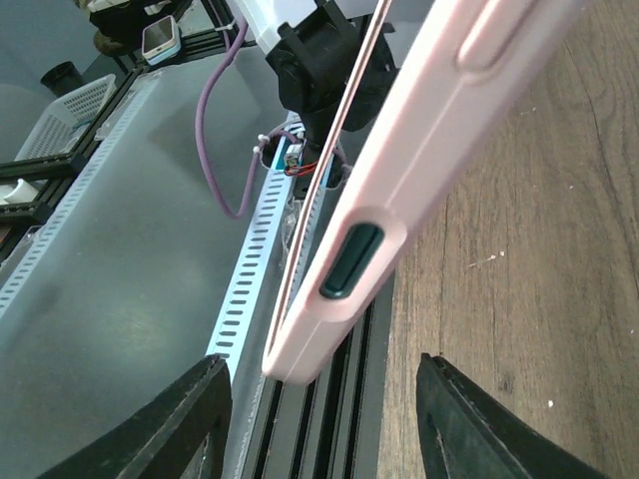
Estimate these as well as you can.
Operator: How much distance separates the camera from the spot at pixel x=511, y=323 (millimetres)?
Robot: 298
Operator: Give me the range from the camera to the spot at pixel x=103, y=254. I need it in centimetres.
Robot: 50.9
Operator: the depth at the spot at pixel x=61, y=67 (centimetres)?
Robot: 292.0
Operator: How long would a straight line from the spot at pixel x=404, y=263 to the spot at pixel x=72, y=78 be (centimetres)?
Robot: 344.9
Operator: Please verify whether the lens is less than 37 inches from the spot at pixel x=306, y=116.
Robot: yes
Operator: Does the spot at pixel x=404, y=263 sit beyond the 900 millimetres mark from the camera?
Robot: no
